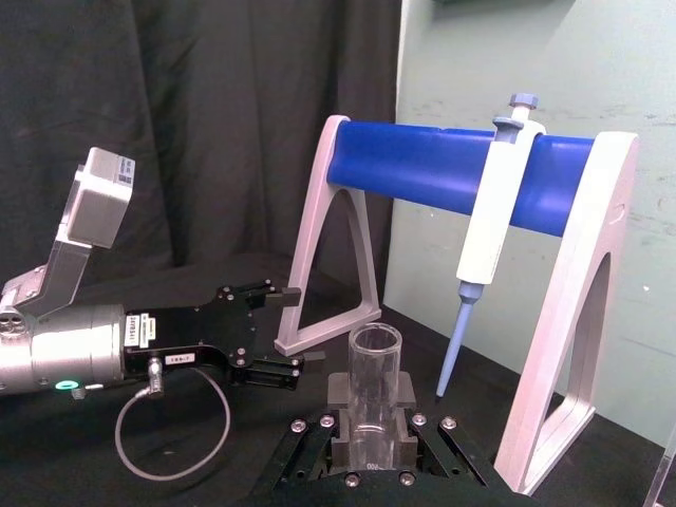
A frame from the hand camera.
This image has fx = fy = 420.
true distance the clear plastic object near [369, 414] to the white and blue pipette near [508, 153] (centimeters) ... 23.5
